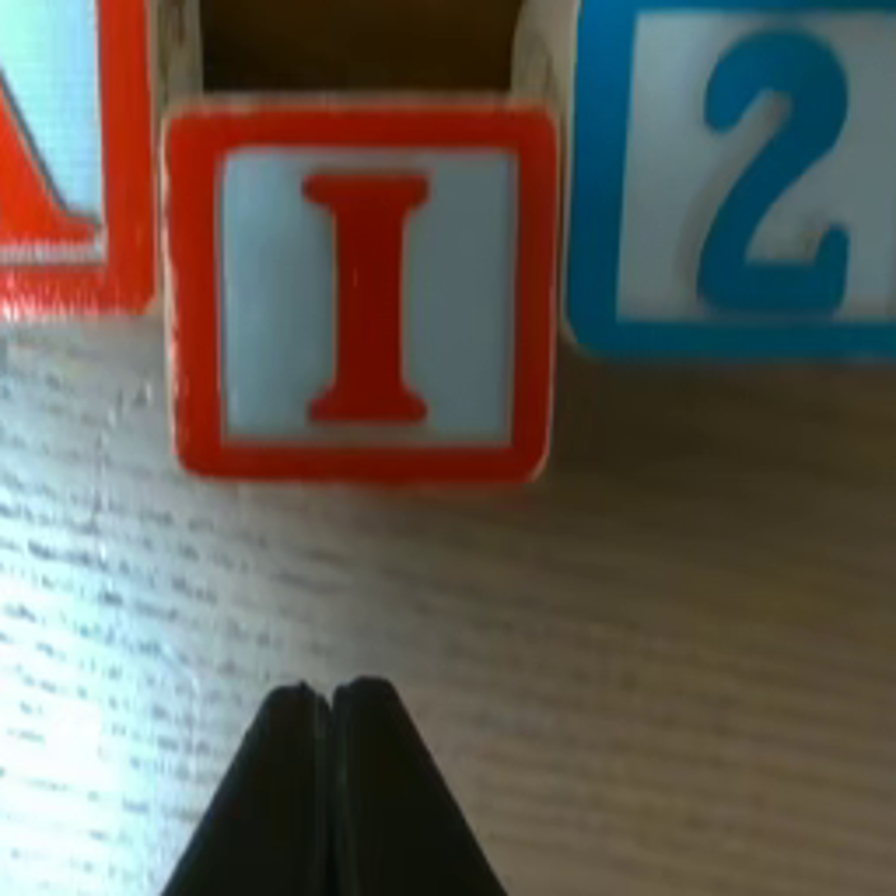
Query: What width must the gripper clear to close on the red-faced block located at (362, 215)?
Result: 30 mm.
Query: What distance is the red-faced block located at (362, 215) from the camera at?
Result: 88 mm.
